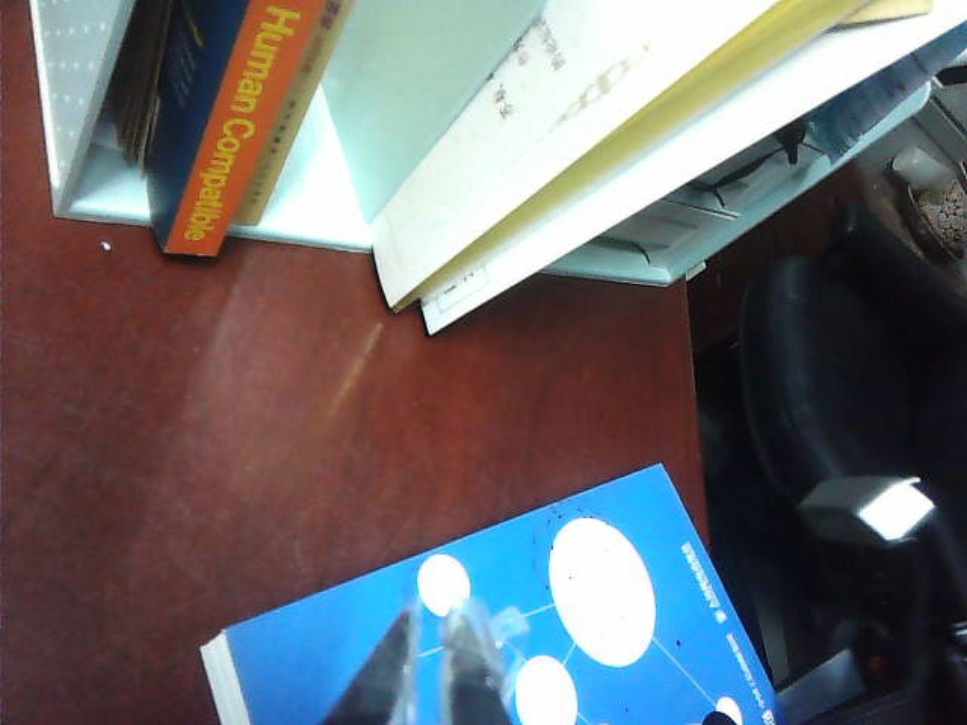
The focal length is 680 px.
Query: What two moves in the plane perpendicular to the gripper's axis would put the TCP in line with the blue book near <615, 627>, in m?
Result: right by 0.059m, then down by 0.164m
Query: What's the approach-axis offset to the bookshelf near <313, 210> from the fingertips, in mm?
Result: 254mm
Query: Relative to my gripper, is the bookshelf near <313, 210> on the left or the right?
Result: left
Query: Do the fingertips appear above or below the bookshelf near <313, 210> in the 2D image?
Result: below
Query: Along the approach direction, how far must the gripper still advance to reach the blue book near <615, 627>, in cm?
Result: 14.1cm
